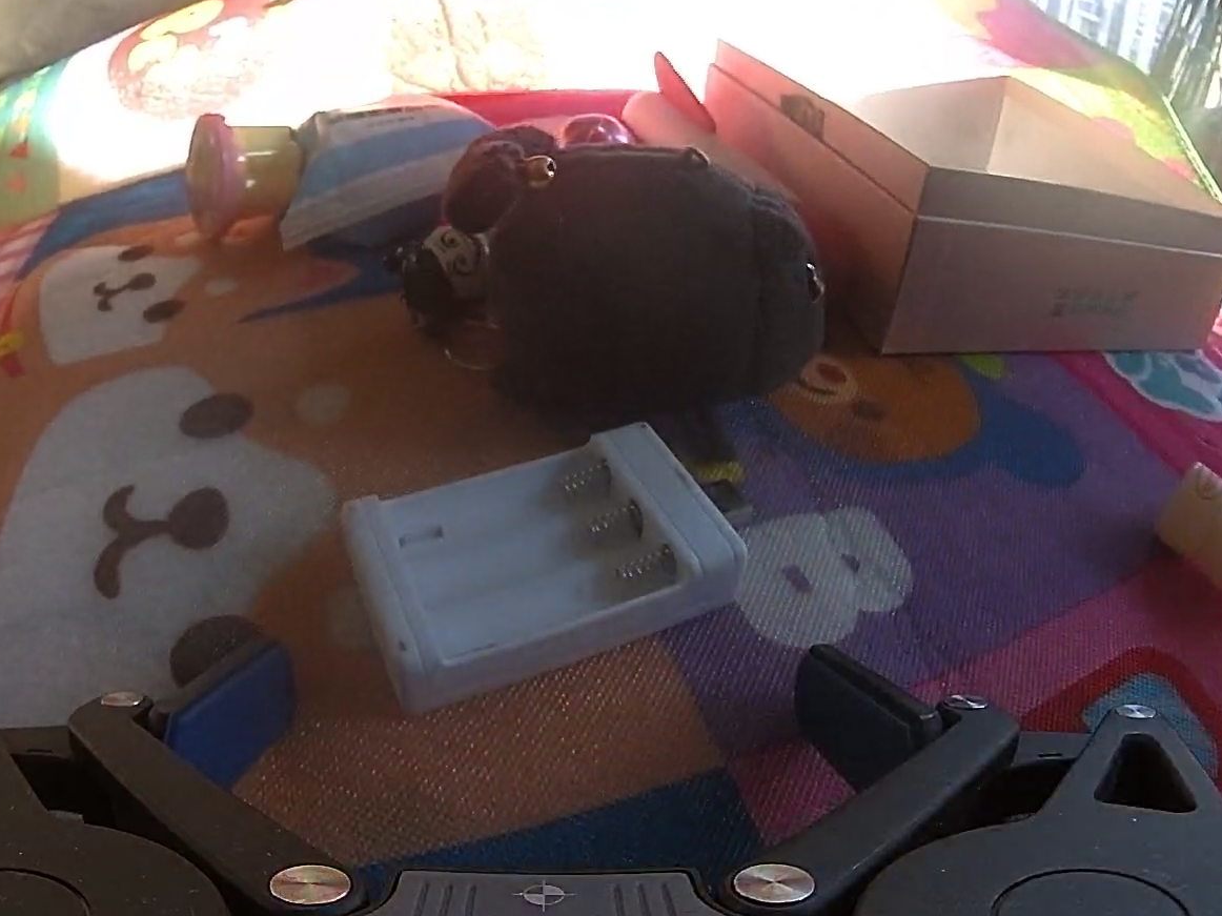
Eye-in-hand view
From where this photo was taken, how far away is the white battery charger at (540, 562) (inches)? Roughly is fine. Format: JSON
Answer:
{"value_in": 6}
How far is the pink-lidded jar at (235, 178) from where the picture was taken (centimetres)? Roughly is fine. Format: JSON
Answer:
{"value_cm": 29}
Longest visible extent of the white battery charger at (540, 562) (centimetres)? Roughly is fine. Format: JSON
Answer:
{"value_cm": 8}
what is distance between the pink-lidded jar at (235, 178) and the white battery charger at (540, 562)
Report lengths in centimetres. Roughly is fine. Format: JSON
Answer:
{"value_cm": 22}
